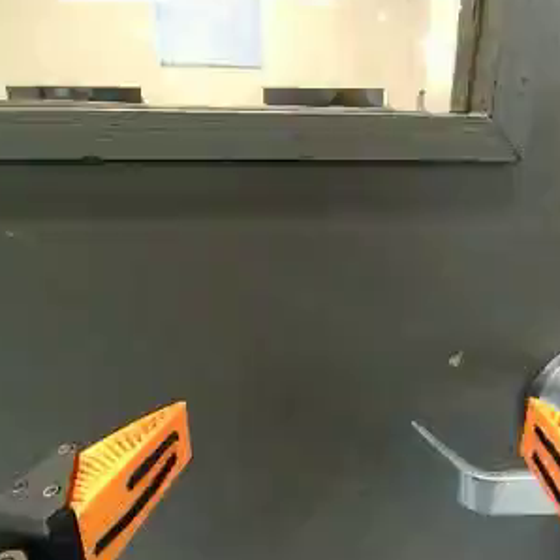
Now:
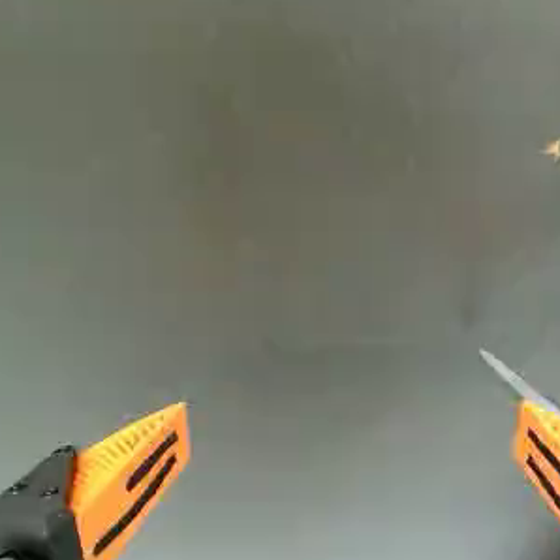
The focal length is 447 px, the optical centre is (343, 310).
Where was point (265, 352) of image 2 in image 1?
[278, 487]
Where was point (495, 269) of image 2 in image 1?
[435, 427]
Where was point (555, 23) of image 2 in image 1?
[446, 296]
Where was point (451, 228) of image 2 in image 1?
[403, 401]
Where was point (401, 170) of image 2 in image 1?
[369, 367]
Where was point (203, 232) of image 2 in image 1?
[246, 403]
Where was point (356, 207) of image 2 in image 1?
[342, 389]
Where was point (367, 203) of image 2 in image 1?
[349, 387]
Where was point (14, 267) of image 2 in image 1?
hidden
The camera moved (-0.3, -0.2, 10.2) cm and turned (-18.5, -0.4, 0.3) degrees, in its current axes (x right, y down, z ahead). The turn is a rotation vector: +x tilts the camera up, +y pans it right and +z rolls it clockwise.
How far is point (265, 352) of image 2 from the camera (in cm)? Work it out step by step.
Same point in image 1: (278, 487)
Lens distortion: small
Without the rotation = (278, 487) rotated by (18.5, 0.4, -0.3) degrees = (286, 334)
Parallax in x = 286 − 265 = 21 px
Pixels from centre = 286 − 343 = -57 px
Depth = (focal length × move right − pixels from centre × move ahead) / parallax = (447 × (-0.3) − (-57) × 10.2) / 21 = (-134.1 − (-581.4)) / 21 = 447.3 / 21 = 21.3 cm
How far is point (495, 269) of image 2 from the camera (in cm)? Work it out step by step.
Same point in image 1: (435, 427)
Lens distortion: small
Without the rotation = (435, 427) rotated by (18.5, 0.4, -0.3) degrees = (436, 280)
Parallax in x = 436 − 495 = -59 px
Pixels from centre = 436 − 343 = 93 px
Depth = (focal length × move right − pixels from centre × move ahead) / parallax = (447 × (-0.3) − 93 × 10.2) / (-59) = (-134.1 − 948.6) / (-59) = -1082.7 / (-59) = 18.4 cm
